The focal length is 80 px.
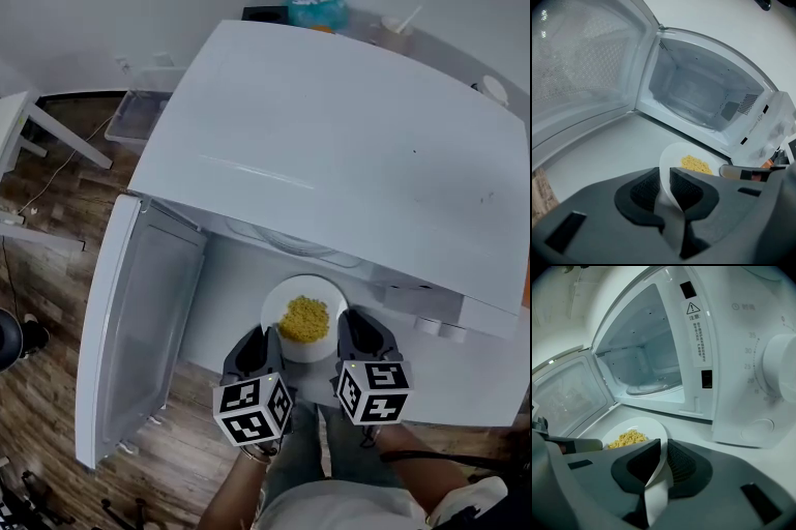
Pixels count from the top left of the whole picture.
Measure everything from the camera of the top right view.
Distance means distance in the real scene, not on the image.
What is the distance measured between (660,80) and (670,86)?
0.345ft

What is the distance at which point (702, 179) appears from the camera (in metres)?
0.064

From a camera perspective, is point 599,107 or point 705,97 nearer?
point 599,107

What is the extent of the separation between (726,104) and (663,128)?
11.93 inches

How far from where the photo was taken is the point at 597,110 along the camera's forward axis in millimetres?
108

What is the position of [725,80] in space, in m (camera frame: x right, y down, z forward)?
(0.255, -0.215, 0.239)

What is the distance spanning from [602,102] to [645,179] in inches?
5.55

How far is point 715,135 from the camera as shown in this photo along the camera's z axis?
20.6 cm

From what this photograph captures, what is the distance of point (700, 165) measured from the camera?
0.139 meters

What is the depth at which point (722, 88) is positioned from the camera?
0.303 metres

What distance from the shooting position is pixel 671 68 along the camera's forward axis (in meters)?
0.301

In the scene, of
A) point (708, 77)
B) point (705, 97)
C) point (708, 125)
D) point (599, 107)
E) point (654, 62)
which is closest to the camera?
point (599, 107)

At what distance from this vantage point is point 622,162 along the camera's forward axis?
0.347ft

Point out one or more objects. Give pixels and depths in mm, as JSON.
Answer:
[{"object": "food", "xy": [695, 164], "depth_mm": 138}]

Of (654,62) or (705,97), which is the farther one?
(705,97)

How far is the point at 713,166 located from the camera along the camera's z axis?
14.2cm

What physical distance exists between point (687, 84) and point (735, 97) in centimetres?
24.3

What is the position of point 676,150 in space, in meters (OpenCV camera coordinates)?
(0.024, 0.036, 0.145)
